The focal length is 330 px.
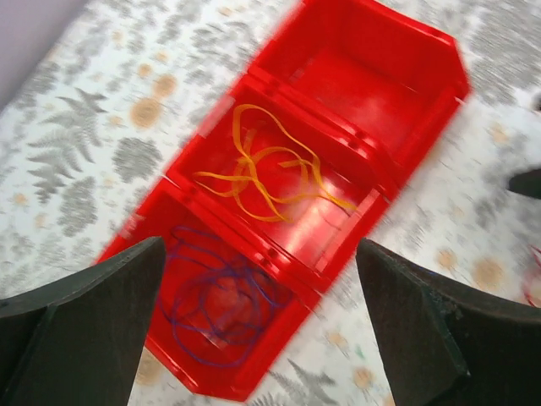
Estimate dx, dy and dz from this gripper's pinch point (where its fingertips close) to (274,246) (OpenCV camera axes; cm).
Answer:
(1.0, 1.5, 12.1)

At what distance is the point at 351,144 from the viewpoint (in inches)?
10.78

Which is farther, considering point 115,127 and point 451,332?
point 115,127

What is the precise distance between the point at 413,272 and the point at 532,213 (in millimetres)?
299

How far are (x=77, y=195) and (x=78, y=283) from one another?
356 millimetres

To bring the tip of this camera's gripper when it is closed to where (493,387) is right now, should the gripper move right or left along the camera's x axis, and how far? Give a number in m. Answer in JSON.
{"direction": "right", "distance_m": 0.047}

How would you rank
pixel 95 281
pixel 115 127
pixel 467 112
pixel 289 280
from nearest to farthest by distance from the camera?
pixel 95 281 < pixel 289 280 < pixel 467 112 < pixel 115 127

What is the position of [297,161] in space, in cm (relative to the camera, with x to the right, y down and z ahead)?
(3.6, -4.7, 35.4)

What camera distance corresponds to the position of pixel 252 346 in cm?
32.8

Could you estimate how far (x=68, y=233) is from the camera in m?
0.391

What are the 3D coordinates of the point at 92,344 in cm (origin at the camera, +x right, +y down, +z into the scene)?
(-4.6, 3.7, 8.7)

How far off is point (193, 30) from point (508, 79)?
1.189 feet

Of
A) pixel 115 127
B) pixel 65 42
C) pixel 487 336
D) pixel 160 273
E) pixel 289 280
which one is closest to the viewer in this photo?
pixel 487 336

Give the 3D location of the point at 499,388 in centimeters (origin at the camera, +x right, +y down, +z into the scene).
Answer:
(4.6, 3.5, 6.4)

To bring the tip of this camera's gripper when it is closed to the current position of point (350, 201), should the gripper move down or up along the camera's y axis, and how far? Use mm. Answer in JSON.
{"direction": "up", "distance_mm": 22}

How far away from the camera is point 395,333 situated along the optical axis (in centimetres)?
10.7

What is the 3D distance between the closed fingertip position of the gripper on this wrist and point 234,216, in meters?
0.132

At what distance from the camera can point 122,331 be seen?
0.348ft

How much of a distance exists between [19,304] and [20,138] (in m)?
0.455

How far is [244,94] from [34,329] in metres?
0.274

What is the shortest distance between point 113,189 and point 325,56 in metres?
0.290

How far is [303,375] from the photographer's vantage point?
12.60 inches

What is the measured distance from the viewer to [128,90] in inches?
16.30

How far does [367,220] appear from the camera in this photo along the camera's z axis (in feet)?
0.977

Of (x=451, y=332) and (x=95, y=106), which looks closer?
(x=451, y=332)

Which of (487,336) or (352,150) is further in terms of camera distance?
(352,150)

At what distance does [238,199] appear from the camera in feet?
1.173
